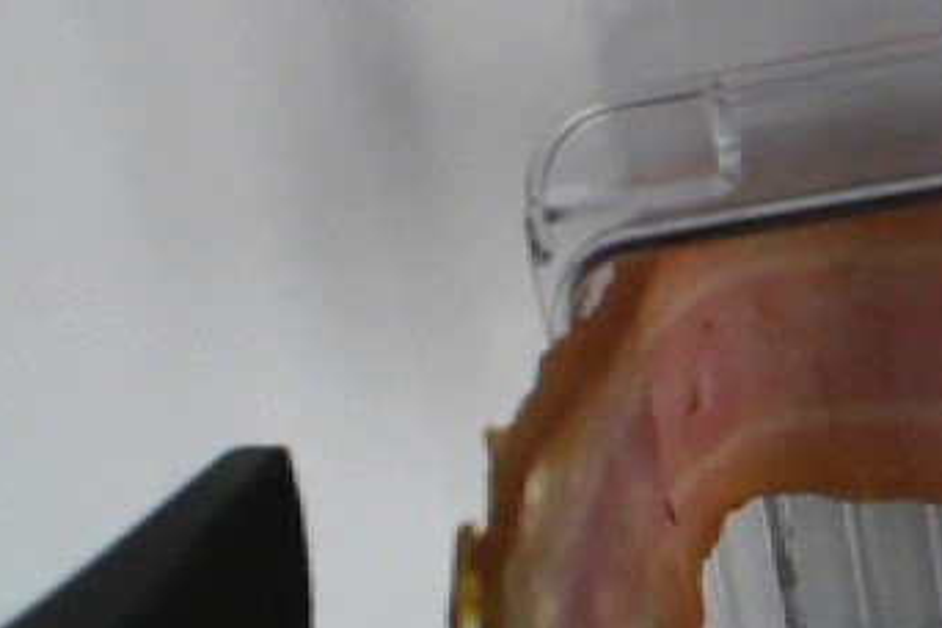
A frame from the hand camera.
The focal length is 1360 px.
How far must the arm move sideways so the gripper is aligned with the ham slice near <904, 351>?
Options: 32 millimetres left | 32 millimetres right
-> 32 millimetres right
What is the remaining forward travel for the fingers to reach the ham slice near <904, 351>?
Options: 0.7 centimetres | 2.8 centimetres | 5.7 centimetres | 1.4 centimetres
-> 5.7 centimetres
